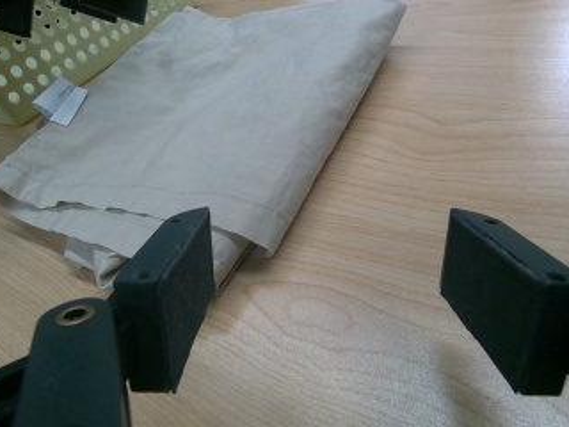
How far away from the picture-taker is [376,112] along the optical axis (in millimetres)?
217

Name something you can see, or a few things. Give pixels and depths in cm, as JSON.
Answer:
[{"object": "basket", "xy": [52, 54], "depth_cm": 34.6}, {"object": "white tag", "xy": [61, 100], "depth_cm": 24.5}, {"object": "cloth", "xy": [205, 116], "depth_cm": 21.8}]

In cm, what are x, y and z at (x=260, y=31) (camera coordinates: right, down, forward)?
(-1.7, -12.8, 27.0)

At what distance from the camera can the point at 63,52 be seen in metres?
0.354

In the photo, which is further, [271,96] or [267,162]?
[271,96]

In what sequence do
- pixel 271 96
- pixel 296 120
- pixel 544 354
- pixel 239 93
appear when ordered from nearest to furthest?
pixel 544 354 < pixel 296 120 < pixel 271 96 < pixel 239 93

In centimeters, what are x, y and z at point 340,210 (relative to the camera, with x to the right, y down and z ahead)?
(2.5, -0.1, 17.1)

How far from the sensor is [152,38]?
289 millimetres

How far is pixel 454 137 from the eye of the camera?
185 millimetres

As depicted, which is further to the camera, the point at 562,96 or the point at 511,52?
the point at 511,52

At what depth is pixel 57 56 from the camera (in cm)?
35.0

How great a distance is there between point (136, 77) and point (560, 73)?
0.253 m

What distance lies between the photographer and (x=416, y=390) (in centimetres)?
11.3

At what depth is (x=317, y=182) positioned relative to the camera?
189 millimetres

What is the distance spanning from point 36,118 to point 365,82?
29.7 centimetres

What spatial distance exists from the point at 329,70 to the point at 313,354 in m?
0.145

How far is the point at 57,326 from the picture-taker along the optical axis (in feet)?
0.201

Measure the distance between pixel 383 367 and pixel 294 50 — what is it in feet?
0.625
